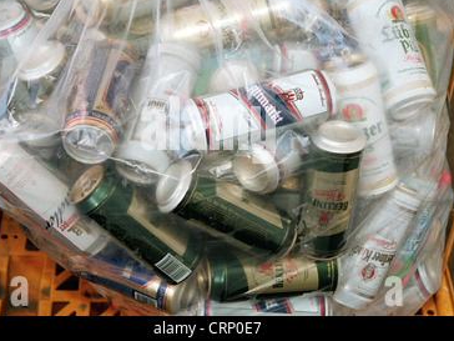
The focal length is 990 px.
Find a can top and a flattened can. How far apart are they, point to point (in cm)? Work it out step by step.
Can top: at (338, 138), depth ≈ 104.1 cm
Flattened can: at (258, 111), depth ≈ 105.7 cm
Difference in the image plane ≈ 8.8 cm
Depth difference = 105.7 − 104.1 = 1.6 cm
Total distance = √(difference in the image plane² + depth difference²) = √(8.8² + 1.6²) = 8.9 cm
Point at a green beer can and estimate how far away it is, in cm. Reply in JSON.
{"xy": [225, 210], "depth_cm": 106.4}
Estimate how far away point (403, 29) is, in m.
1.126
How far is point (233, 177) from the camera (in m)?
1.085
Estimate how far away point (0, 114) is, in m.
1.090
